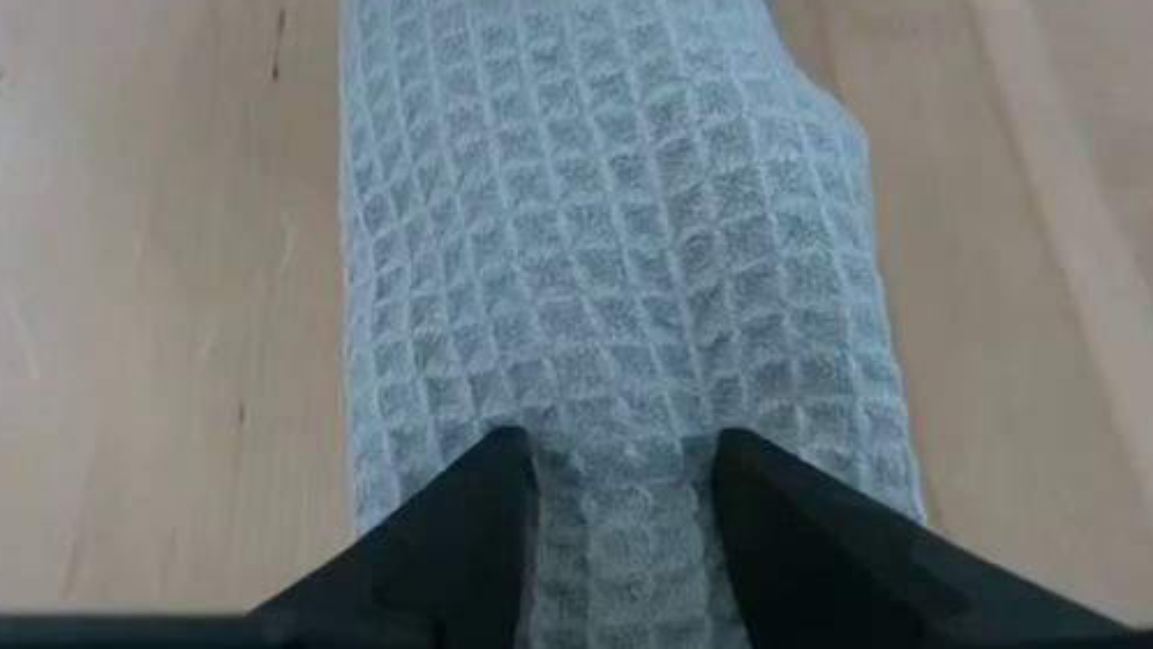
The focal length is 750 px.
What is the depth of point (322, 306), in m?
0.14
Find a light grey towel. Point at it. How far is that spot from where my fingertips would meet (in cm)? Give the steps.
Where the fingertips would meet: at (611, 481), depth ≈ 10.9 cm
Light grey towel: at (618, 285), depth ≈ 11.2 cm
Ahead = object depth − fingertip depth = 11.2 − 10.9 = 0.3 cm
Right of the fingertips ≈ 0.1 cm
Down from the fingertips ≈ -2.9 cm
Straight-line distance = √(ahead² + right² + down²) = √(0.3² + 0.1² + (-2.9)²) = 2.9 cm
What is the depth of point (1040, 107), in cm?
15.6
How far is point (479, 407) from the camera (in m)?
0.11
